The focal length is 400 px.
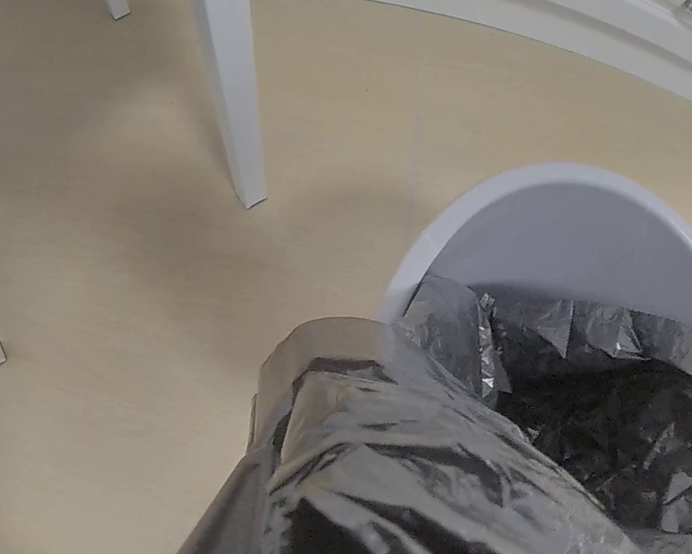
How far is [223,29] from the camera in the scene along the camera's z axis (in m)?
0.181

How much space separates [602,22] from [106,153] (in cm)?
69.8

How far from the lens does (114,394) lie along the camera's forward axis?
0.341 metres

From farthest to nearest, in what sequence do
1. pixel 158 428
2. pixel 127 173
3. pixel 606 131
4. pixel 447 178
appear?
pixel 606 131
pixel 447 178
pixel 127 173
pixel 158 428

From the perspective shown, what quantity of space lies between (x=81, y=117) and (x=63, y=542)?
19.15 inches

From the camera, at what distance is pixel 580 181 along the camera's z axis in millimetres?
186

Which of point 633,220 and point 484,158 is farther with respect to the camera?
point 484,158

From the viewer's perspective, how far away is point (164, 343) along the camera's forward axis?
1.186 ft

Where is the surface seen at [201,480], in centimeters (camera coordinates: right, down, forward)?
(-12.9, 19.4, 33.8)

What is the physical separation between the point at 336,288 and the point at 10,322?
35.5 cm

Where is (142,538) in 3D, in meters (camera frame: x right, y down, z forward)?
(-0.184, 0.257, 0.314)

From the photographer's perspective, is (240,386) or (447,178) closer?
(240,386)

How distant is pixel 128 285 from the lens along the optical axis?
36.8 cm

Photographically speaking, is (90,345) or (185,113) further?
(185,113)

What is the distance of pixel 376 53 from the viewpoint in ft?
1.585

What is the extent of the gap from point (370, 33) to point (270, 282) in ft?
1.208

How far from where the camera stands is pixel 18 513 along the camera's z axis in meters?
0.293

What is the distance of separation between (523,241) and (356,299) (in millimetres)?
207

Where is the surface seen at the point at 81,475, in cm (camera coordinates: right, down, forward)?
(-25.0, 20.2, 31.7)

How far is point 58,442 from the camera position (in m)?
0.320

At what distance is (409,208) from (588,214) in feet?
0.802

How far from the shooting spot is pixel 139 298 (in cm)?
36.7

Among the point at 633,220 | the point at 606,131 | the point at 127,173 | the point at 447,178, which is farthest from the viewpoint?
the point at 606,131
